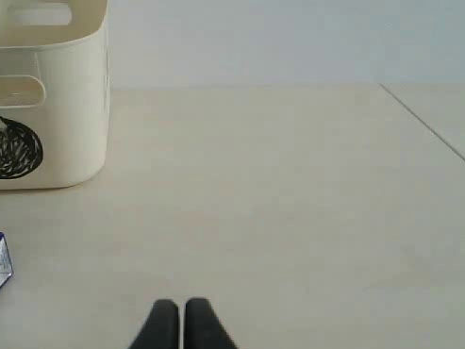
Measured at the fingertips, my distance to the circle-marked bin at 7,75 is 0.328 meters.
